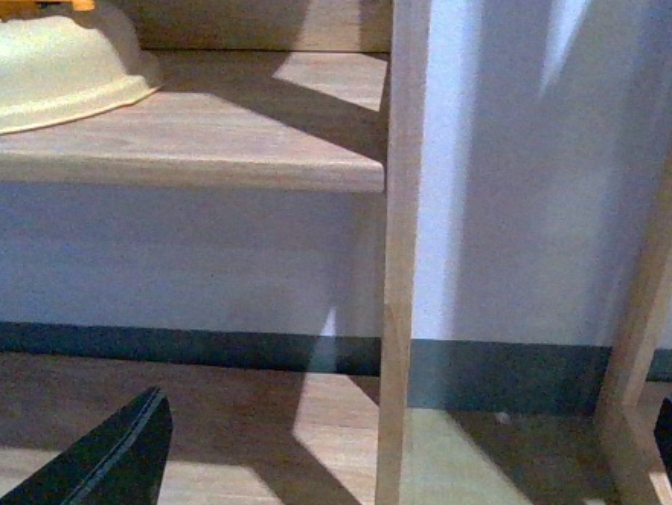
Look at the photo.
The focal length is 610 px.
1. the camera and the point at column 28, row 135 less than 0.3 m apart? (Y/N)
N
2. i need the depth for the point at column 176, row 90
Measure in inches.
17.6 in
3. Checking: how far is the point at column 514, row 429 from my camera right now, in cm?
77.8 cm
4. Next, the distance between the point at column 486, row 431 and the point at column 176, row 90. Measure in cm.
57.0 cm
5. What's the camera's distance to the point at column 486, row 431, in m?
0.775 m
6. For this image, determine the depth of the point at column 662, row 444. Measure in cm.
9.5 cm
